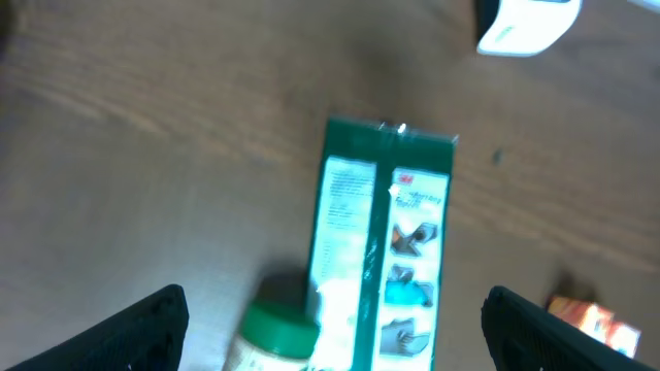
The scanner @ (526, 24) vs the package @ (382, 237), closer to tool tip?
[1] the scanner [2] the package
[2]
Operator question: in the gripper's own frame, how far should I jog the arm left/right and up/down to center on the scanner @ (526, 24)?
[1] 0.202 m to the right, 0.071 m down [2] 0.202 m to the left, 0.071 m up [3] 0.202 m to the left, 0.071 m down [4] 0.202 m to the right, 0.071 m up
[4]
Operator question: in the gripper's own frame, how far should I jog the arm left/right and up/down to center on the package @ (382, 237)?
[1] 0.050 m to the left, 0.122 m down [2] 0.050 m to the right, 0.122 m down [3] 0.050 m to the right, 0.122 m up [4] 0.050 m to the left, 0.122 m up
[2]
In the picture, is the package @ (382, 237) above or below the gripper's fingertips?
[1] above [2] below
[1]
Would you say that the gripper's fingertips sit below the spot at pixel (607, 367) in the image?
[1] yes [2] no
[2]
